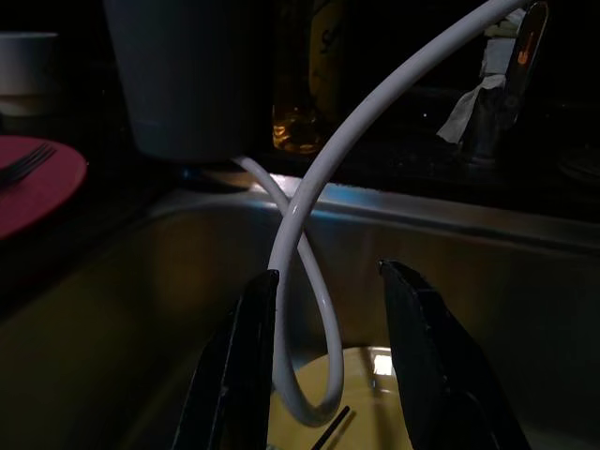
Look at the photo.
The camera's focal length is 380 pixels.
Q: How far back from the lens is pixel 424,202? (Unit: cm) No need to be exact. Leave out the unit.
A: 29
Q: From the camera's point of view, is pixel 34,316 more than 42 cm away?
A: no
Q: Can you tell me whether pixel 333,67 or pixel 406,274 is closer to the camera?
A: pixel 406,274
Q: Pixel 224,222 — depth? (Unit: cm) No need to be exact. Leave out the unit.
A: 31
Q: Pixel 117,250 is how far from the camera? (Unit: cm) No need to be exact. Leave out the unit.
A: 26
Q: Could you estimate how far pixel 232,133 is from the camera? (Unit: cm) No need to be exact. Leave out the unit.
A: 31
